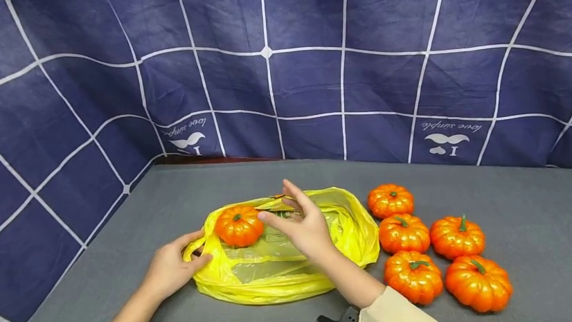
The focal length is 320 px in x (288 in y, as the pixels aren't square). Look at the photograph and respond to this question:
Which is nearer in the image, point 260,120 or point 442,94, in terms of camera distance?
point 442,94

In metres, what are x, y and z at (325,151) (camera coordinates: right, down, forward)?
(0.095, -0.024, 0.755)

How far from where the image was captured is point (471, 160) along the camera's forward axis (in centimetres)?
72.5

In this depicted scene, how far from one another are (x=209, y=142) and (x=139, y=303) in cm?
43.4

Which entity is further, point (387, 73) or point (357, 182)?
point (357, 182)

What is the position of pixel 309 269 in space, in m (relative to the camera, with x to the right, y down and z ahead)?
(0.037, 0.189, 0.498)

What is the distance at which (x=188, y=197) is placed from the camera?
2.232 feet

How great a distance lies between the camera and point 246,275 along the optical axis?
1.696 feet

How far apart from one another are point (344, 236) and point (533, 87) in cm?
47.5

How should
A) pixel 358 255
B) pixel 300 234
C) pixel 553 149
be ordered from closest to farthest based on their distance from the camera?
1. pixel 300 234
2. pixel 358 255
3. pixel 553 149

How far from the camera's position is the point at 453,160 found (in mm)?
743

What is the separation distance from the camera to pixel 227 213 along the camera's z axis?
22.06 inches

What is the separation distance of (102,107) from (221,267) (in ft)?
1.289

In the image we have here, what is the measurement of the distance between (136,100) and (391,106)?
1.671 ft

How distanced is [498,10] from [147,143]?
777mm

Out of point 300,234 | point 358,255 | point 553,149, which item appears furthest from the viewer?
point 553,149

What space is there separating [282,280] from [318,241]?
101 mm

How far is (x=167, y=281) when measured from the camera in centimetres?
44.4

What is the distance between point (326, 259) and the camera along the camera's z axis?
1.336ft

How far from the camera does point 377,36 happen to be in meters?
0.556

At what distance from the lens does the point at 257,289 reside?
0.468m

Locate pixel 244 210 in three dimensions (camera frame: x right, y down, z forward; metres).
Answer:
(-0.073, 0.097, 0.568)
